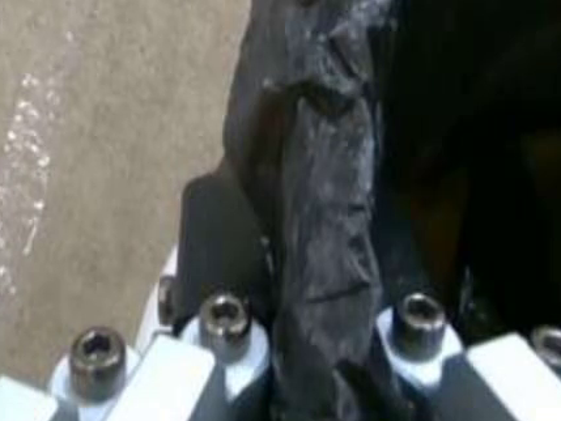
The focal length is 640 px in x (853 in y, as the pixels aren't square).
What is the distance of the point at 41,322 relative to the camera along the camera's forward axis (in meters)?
0.54

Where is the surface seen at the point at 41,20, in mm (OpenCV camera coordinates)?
(-259, -155, 666)

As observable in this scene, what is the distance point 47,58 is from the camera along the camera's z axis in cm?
64.9

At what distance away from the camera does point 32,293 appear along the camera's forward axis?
0.55 m

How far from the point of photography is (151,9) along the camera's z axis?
71.0 cm

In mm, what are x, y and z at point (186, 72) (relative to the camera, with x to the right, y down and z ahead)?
(-103, -113, 688)

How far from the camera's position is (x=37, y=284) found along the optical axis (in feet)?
1.82

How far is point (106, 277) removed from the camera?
0.57 m

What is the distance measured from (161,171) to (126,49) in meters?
0.12

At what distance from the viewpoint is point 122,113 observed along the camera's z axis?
64.7 cm

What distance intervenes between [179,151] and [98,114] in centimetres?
8.8

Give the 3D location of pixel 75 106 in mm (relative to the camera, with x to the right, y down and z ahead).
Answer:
(-210, -80, 635)

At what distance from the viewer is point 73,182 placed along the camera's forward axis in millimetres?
603

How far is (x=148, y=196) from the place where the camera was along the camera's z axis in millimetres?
618
